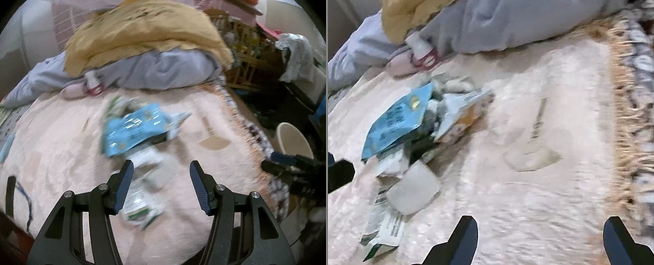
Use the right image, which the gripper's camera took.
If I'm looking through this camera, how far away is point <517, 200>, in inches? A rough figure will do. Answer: Looks like 8 inches.
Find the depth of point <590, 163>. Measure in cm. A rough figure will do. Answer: I'd estimate 20 centimetres.
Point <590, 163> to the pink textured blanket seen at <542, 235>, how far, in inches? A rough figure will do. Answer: Around 3 inches, point to point.
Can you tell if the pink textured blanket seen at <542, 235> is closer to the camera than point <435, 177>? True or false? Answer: true
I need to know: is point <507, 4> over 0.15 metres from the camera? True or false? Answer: true
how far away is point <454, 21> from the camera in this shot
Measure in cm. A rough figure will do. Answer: 47 centimetres or so.
